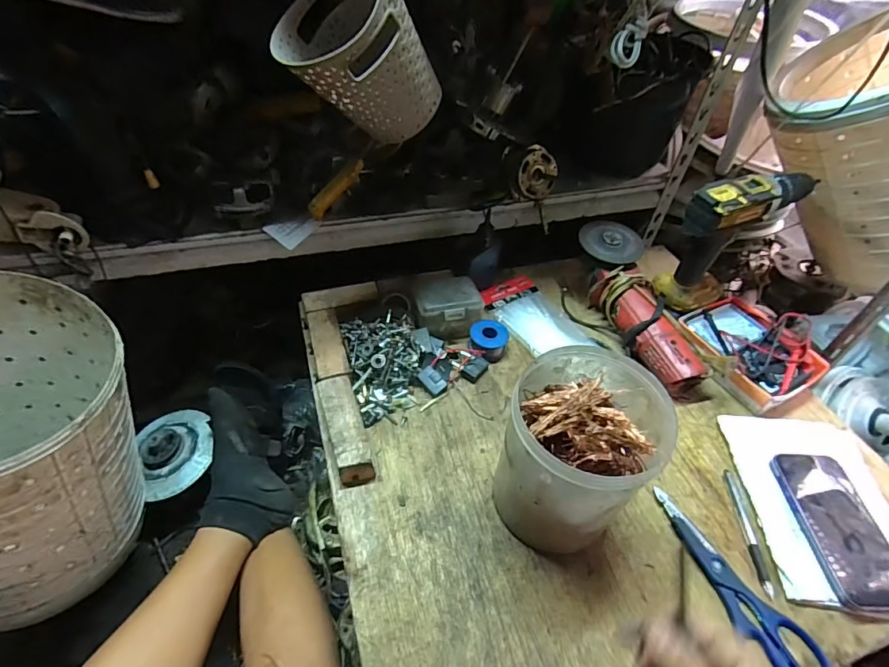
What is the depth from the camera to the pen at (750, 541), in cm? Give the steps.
Edges: (727, 469), (773, 600)
Real span parallel to the image plane ≈ 14.8 cm
Span in pixels = sqrt((773 - 727)^2 + (600 - 469)^2) = 139 px
Focal length ≈ 470 px
Depth = focal length * real span / span in pixels = 470 * 14.8 / 139 = 50.0 cm
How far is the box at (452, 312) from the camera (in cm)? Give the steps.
Edges: (414, 304), (484, 304)
Real span parallel to the image plane ≈ 10.0 cm
Span in pixels = 484 - 414 = 70 px
Depth = focal length * real span / span in pixels = 470 * 10.0 / 70 = 67.1 cm
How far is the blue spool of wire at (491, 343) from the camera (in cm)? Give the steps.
Edges: (491, 319), (491, 363)
Real span parallel to the image plane ≈ 6.1 cm
Span in pixels = 363 - 319 = 44 px
Depth = focal length * real span / span in pixels = 470 * 6.1 / 44 = 65.2 cm
